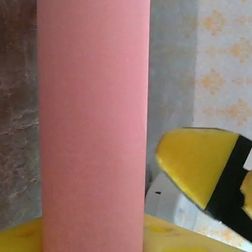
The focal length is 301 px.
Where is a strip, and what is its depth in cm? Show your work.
Location: (92, 88)
Opposite edges: (39, 118), (146, 118)
Size in pixels = 146 - 39 = 107 px
Actual size ~ 2.3 cm
Distance = focal length * actual size / size in pixels = 301 * 2.3 / 107 = 6.5 cm
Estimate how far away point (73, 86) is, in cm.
6.1
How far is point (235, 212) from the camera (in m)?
0.21
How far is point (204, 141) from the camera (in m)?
0.20
